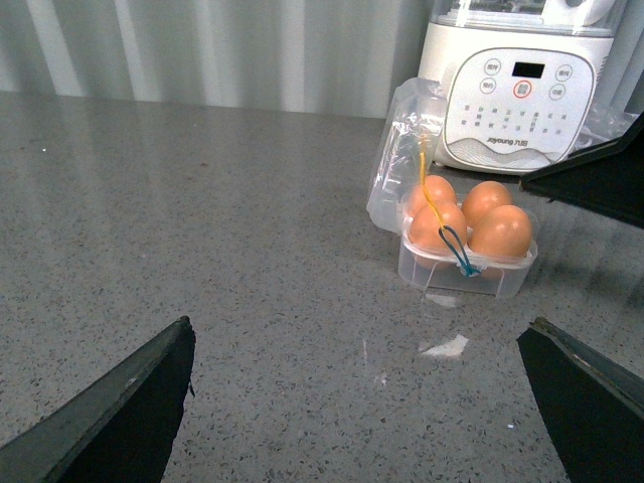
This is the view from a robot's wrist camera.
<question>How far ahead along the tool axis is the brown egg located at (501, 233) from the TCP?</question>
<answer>7.0 inches or so.</answer>
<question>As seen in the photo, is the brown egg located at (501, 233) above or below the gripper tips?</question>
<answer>In the photo, the brown egg located at (501, 233) is above the gripper tips.</answer>
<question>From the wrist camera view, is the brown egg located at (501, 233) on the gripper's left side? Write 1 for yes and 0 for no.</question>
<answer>0</answer>
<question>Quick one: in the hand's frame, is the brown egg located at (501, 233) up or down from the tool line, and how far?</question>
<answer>Move 2.6 inches down.</answer>
